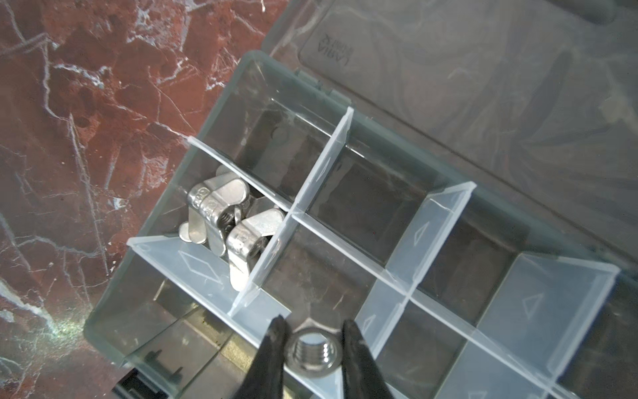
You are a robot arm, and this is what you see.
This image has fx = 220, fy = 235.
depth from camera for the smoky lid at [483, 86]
around 17.1 cm
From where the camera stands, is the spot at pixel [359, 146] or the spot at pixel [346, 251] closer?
the spot at pixel [346, 251]
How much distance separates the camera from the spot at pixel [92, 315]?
around 13.7 cm
